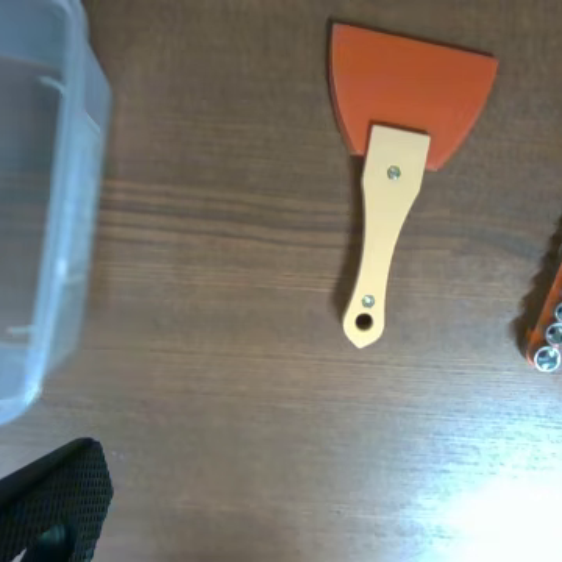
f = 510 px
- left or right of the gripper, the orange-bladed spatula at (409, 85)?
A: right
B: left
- A: right
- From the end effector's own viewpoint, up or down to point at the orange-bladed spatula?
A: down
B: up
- B: up
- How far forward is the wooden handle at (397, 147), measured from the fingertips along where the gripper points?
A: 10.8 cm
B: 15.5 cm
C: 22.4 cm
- C: 22.4 cm
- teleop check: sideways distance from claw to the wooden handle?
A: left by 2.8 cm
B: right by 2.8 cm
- B: right by 2.8 cm
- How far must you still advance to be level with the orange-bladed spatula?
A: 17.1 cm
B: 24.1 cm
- B: 24.1 cm
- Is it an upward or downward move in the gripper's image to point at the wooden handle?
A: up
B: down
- A: up
